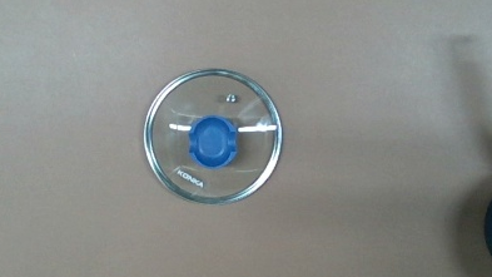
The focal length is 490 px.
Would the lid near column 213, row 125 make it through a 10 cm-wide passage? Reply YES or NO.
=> NO
